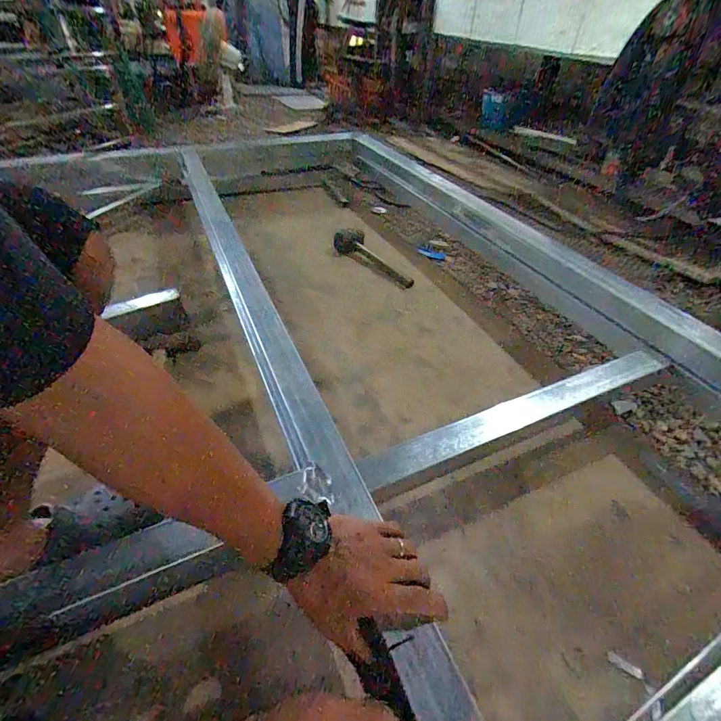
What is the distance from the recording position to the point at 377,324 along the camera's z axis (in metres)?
1.038

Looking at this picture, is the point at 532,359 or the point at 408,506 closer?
the point at 408,506

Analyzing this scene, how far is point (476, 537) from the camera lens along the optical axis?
1.963ft

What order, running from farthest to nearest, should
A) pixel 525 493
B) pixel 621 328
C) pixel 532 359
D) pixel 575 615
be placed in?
pixel 532 359
pixel 621 328
pixel 525 493
pixel 575 615

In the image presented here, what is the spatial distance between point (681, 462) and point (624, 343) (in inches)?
10.92

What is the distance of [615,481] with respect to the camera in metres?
0.690

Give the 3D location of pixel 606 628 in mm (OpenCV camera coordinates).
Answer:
(336, 366, 522)

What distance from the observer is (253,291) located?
28.83 inches

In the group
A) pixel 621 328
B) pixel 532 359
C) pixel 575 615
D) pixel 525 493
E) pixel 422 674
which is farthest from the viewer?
pixel 532 359

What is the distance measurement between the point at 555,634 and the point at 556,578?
0.250 ft

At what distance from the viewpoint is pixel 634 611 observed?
54.3cm

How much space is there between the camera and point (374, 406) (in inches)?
31.95

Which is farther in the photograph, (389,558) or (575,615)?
(575,615)

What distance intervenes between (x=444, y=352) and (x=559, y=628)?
23.08 inches

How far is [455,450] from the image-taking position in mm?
549

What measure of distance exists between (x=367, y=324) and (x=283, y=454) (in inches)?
18.42

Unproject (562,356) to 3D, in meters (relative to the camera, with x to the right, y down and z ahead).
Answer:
(0.538, -0.010, 1.020)

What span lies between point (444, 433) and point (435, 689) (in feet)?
1.002

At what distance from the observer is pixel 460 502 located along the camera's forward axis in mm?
631

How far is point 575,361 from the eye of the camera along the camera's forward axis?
1002 millimetres

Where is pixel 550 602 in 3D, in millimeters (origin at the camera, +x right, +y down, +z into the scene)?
(269, 342, 542)

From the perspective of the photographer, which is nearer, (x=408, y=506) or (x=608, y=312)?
(x=408, y=506)

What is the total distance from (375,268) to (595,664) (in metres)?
1.019
